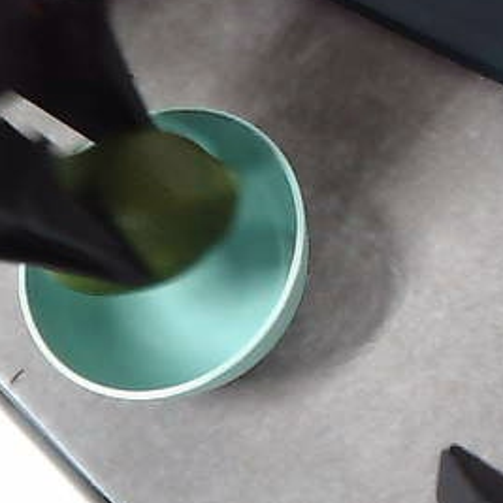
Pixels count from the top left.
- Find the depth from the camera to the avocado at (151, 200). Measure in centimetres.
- Approx. 27.1 centimetres
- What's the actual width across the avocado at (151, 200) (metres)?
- Approx. 0.049 metres
